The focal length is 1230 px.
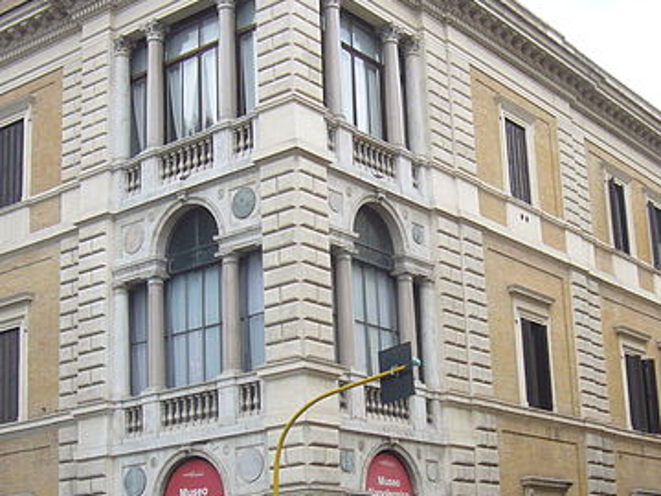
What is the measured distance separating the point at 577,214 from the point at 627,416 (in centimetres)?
566

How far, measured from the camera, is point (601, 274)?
33.5 m

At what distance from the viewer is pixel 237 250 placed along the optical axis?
956 inches

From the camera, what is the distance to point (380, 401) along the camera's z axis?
24208 millimetres

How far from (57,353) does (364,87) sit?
892 cm

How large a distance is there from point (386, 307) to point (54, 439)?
7796 mm

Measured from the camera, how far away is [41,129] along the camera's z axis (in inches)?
1156

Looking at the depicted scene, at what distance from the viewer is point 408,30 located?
28377 millimetres

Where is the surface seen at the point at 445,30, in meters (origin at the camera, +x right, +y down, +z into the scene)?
(2.70, -5.06, 29.33)

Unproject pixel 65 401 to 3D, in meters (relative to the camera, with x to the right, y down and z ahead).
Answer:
(-5.73, 3.32, 26.71)

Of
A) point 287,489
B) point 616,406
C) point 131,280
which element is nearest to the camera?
point 287,489

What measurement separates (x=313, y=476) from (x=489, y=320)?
7811mm

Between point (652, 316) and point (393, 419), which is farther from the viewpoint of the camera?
point (652, 316)

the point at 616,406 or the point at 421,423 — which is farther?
the point at 616,406

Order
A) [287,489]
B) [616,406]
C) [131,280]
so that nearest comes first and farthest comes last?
[287,489] < [131,280] < [616,406]

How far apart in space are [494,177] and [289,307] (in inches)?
352

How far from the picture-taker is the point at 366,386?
2405cm

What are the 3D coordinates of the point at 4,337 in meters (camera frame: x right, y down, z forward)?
(-7.59, 2.09, 29.02)

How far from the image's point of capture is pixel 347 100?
26.6m

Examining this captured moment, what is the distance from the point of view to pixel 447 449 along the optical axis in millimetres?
25606

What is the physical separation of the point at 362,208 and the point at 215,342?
416 cm

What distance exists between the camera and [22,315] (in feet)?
93.4

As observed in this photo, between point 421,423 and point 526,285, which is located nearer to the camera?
point 421,423
